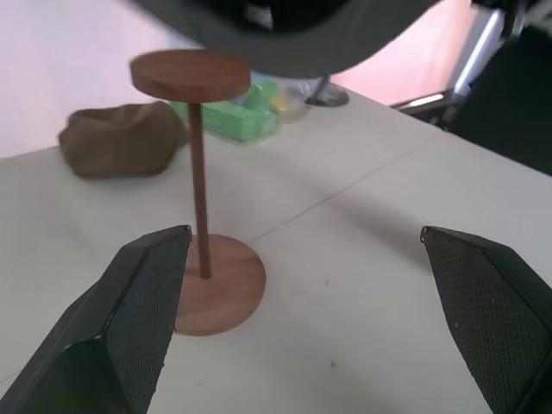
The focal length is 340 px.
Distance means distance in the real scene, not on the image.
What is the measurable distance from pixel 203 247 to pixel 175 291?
0.255 m

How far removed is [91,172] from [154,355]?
0.482 m

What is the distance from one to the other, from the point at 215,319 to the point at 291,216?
17.9 centimetres

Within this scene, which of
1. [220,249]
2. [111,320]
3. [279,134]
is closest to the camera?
[111,320]

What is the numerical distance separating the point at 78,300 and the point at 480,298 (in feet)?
0.279

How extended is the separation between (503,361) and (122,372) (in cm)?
7.5

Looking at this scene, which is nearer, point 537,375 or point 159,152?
point 537,375

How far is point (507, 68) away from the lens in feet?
2.751

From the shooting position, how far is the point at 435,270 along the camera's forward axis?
97 mm

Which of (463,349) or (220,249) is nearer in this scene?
(463,349)

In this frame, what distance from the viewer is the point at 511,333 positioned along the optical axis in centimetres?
6.6

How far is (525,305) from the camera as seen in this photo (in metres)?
0.063

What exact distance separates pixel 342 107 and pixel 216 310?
0.575 m

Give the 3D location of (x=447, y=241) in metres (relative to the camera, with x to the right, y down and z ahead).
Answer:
(0.046, 0.009, 0.091)

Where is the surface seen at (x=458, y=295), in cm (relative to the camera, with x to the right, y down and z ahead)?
(4.6, 2.2, 8.5)

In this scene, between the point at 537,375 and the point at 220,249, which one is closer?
the point at 537,375

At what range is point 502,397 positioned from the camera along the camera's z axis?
0.068 metres

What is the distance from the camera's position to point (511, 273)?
7.0 cm

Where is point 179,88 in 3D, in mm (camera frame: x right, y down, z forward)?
(-54, -68, 190)

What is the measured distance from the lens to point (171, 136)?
54.0cm

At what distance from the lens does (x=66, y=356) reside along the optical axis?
0.181ft

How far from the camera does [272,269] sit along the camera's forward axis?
15.46 inches

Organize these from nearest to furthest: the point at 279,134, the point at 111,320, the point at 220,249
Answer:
the point at 111,320, the point at 220,249, the point at 279,134
